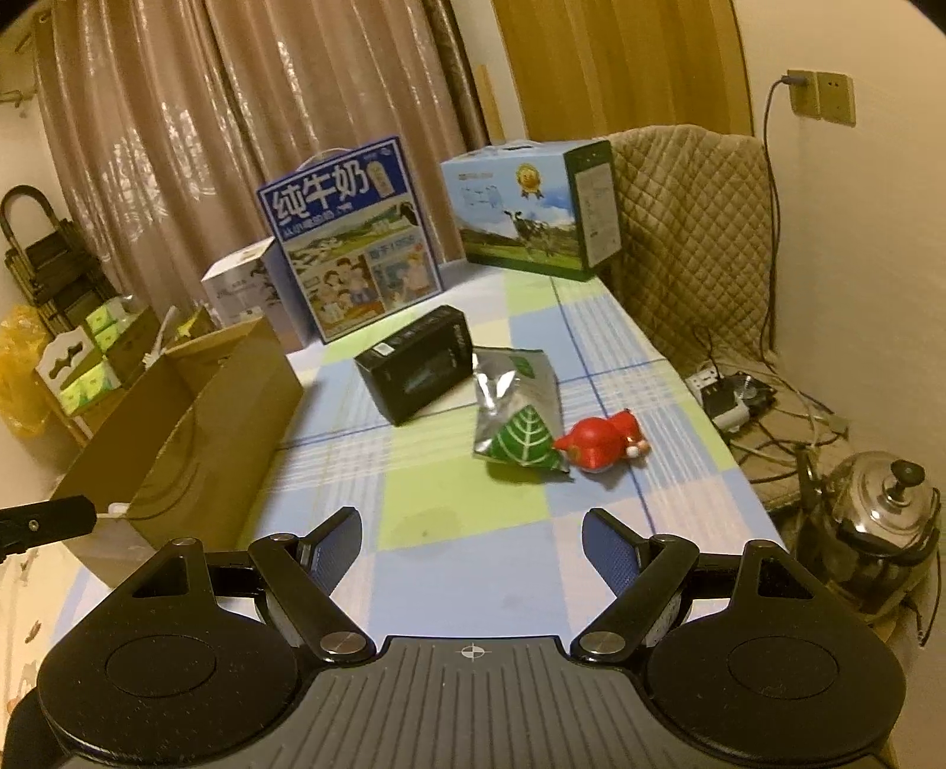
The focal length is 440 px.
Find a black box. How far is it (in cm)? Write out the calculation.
Pixel: (408, 370)
Opposite edges: (371, 394), (469, 335)
Size in pixels = sqrt((469 - 371)^2 + (394 - 335)^2) = 114 px
Actual size: about 13.0 cm
Distance from the camera = focal length * actual size / size in pixels = 440 * 13.0 / 114 = 50.2 cm
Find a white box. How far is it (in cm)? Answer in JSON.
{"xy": [254, 281], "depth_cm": 62.6}
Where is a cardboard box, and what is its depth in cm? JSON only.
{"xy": [533, 206], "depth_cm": 62.1}
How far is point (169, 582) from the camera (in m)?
0.067
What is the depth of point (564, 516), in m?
0.341
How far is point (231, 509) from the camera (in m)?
0.403
